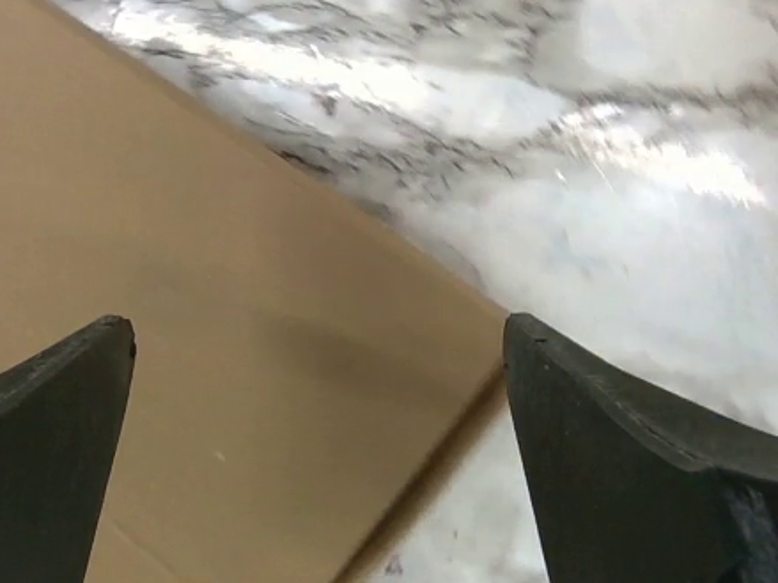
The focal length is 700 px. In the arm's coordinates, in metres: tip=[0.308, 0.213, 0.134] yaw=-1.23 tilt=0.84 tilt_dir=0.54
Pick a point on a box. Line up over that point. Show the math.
Box: at (316, 378)
Going straight down, the gripper lands at: (361, 297)
Offset right in the picture: about -0.014 m
Offset up in the picture: about -0.025 m
Picture right, in the arm's axes = (cos(yaw), sin(yaw)) = (cos(-1.23), sin(-1.23)) = (0.334, -0.942)
Picture up, in the arm's axes = (-sin(yaw), cos(yaw)) = (0.942, 0.334)
Move = offset right * picture right + offset up * picture up = -0.014 * (0.334, -0.942) + (-0.025) * (0.942, 0.334) = (-0.028, 0.005) m
Goal = tip + move = (0.308, 0.213) + (-0.028, 0.005) = (0.280, 0.218) m
Length of the move = sqrt((-0.028)^2 + 0.005^2) = 0.028 m
Lined up already (within 0.02 m)? 0.028 >= 0.02, so no
